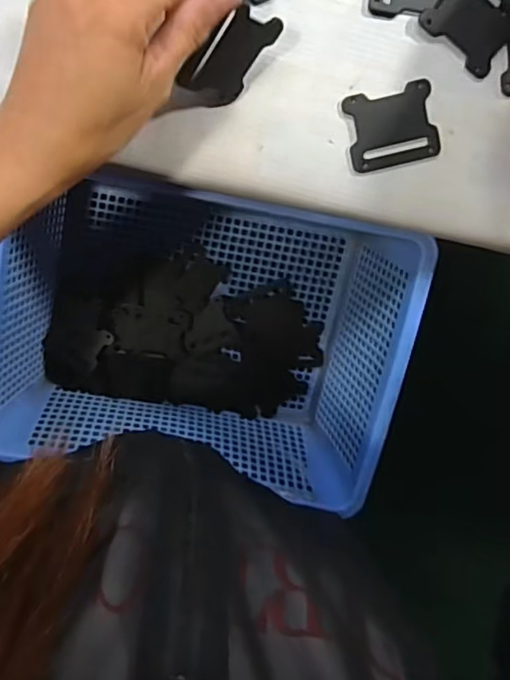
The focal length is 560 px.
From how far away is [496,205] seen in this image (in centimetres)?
33.3

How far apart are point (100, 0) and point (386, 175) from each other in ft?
0.609

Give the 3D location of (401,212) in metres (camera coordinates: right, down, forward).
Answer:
(0.086, -0.077, 0.331)

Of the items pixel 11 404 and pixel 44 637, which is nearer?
pixel 44 637

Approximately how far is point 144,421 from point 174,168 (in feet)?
0.820

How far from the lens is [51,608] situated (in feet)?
0.683

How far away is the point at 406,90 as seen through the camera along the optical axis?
0.310m

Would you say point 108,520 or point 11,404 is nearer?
point 108,520

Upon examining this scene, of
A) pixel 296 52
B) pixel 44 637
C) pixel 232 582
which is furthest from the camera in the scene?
pixel 296 52

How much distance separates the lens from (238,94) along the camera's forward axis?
30.0 centimetres

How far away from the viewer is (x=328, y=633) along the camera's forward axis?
0.232 meters

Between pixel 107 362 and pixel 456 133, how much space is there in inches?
12.85

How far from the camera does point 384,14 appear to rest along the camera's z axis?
0.975ft

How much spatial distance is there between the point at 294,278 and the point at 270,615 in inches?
11.95

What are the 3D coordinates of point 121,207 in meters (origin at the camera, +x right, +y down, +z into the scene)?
(-0.113, -0.112, 0.456)

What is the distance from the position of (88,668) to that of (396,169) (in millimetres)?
279

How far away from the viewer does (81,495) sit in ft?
0.776

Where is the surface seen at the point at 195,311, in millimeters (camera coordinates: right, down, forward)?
(-53, -27, 489)

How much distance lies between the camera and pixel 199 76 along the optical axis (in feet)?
0.898

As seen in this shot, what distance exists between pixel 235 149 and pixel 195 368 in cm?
24.7

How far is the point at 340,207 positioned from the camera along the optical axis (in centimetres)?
32.4

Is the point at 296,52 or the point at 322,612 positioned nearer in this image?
the point at 322,612

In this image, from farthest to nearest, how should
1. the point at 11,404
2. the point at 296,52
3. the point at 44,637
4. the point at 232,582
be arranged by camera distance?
1. the point at 11,404
2. the point at 296,52
3. the point at 232,582
4. the point at 44,637
